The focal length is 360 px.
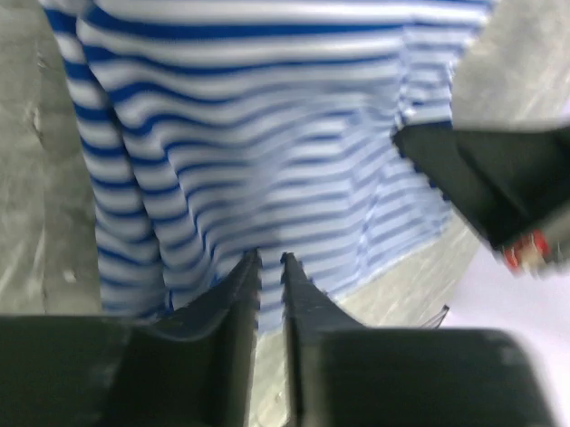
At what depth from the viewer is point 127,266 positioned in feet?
0.411

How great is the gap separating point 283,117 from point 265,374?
209 mm

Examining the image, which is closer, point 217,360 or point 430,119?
point 217,360

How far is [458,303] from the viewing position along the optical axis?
0.644 m

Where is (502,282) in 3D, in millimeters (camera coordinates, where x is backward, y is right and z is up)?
(-579, 359, -114)

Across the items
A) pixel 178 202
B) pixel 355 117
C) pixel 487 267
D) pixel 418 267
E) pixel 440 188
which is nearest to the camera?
pixel 178 202

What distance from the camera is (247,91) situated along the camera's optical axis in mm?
119

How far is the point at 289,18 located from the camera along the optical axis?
4.54 inches

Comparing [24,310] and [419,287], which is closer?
[24,310]

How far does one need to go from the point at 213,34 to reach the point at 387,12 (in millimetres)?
75

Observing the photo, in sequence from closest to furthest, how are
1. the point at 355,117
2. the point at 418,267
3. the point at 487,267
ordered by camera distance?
the point at 355,117 < the point at 418,267 < the point at 487,267

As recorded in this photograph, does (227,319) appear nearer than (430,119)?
Yes

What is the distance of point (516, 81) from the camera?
31.1 centimetres

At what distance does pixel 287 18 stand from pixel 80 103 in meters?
0.068

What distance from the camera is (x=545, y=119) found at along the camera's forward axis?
1.456ft

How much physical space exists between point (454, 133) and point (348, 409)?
18.2cm

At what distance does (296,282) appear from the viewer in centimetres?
10.6

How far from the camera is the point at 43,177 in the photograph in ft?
0.333

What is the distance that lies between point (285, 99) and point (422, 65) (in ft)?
0.273

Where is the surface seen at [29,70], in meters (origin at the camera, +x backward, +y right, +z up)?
(-0.088, -0.064, 0.036)

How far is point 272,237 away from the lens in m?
0.164

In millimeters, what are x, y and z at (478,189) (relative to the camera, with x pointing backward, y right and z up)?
(-177, 97, 12)

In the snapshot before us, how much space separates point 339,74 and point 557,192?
11.4 centimetres
